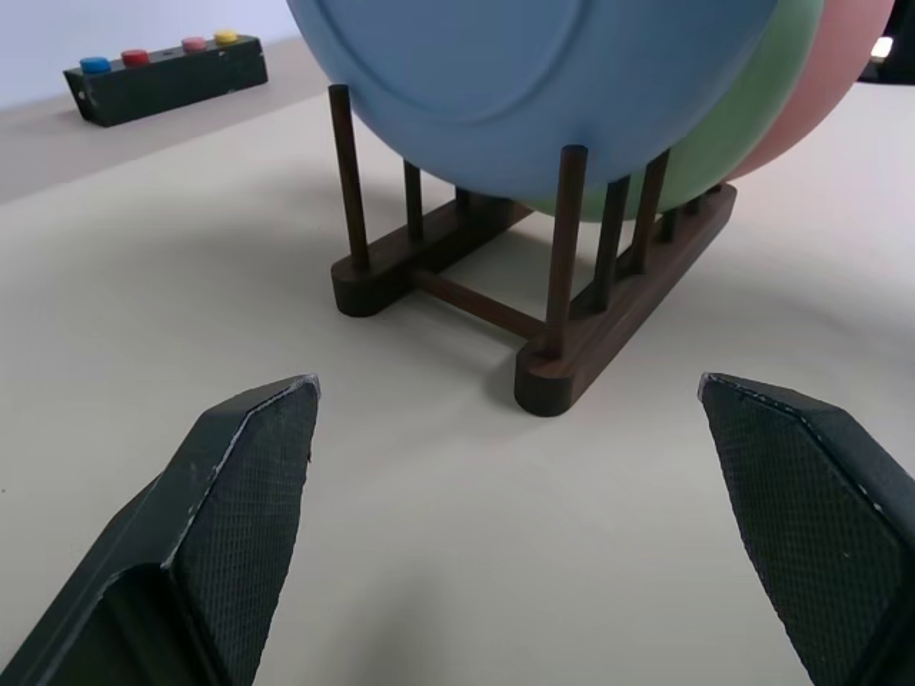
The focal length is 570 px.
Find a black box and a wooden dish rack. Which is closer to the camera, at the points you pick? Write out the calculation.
Black box: pixel (169, 76), depth ~ 51.5 cm
Wooden dish rack: pixel (562, 286), depth ~ 20.0 cm
Compare the depths: 20.0 < 51.5
Closer: wooden dish rack
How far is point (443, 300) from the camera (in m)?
0.26
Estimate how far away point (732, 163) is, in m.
0.23
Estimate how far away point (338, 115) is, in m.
0.23
